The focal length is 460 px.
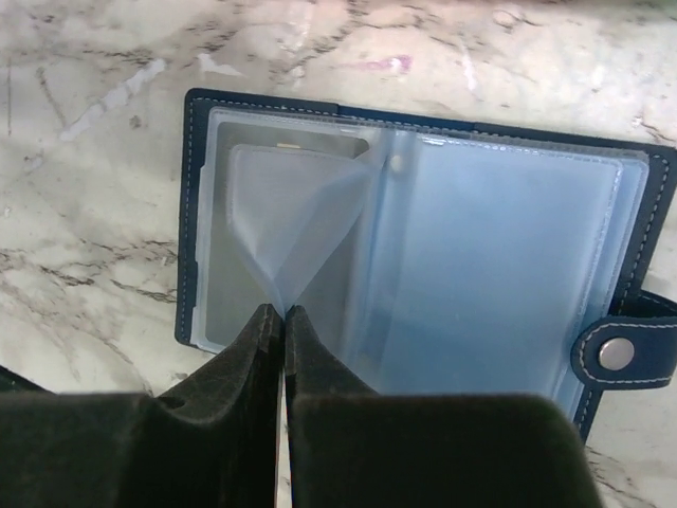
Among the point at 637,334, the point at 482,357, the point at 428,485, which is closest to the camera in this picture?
the point at 428,485

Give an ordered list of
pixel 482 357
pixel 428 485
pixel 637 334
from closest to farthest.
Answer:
pixel 428 485
pixel 637 334
pixel 482 357

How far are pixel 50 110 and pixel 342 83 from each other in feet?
0.412

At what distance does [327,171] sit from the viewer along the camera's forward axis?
0.156m

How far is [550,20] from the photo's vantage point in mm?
138

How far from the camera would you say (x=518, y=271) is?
15.4 centimetres

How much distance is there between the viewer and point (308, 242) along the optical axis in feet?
0.532

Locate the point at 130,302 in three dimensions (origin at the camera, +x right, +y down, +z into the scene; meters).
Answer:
(-0.093, 0.021, 0.197)

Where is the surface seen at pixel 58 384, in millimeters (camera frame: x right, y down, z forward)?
(-142, 66, 220)

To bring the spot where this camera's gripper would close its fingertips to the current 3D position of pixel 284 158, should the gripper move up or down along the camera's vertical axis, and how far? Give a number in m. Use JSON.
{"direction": "up", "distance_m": 0.053}

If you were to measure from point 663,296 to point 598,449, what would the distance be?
0.058m

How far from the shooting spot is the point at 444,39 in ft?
0.477

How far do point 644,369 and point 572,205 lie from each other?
5.3 cm

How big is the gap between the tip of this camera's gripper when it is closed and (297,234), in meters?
0.030

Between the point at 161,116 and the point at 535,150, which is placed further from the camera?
the point at 161,116

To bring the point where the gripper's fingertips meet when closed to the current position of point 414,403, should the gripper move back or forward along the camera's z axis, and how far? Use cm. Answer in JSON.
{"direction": "back", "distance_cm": 11.4}

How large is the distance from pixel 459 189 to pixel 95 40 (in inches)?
5.85

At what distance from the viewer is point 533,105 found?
145mm

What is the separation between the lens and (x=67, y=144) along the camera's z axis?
18.5 centimetres

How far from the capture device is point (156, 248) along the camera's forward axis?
0.187m

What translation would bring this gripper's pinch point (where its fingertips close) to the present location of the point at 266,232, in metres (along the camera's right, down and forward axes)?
(-0.009, -0.028, 0.016)

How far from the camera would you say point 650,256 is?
147mm

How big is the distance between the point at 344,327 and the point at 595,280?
0.083m

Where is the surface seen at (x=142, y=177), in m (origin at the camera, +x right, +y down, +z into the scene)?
(-0.080, -0.031, 0.181)

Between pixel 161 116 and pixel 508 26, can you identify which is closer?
pixel 508 26

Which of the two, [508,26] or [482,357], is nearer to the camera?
[508,26]

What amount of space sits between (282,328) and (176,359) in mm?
99
